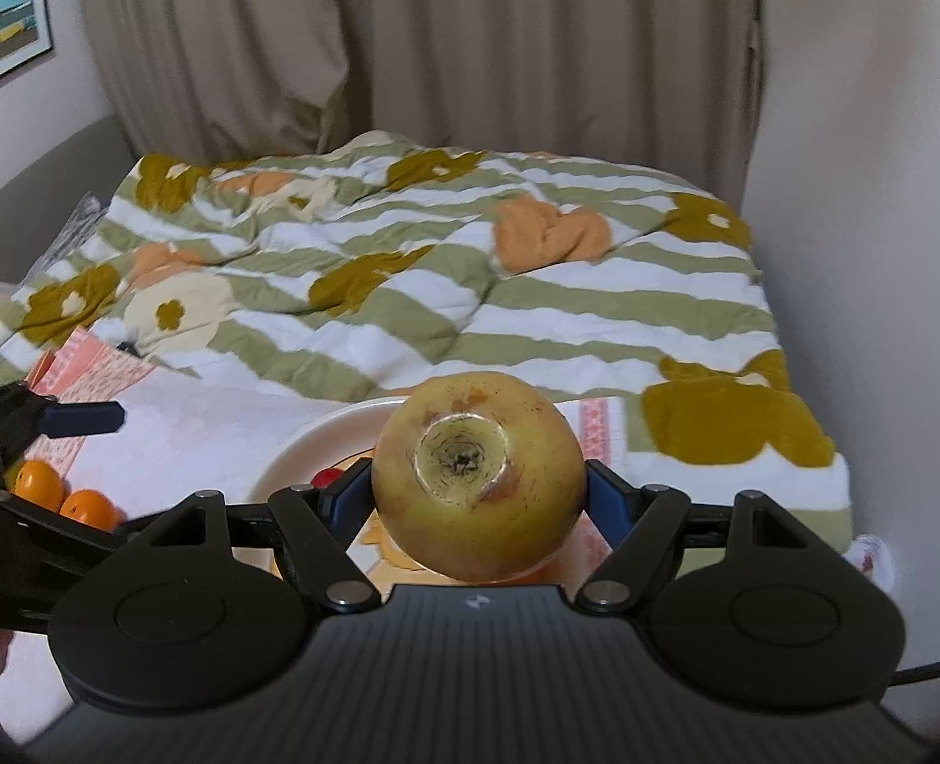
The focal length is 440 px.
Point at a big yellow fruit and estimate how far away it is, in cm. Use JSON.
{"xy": [477, 468], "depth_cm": 10.6}
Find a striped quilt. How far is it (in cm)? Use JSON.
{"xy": [376, 266], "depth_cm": 72.0}
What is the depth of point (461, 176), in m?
0.966
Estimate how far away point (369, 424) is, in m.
0.272
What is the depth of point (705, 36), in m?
0.789
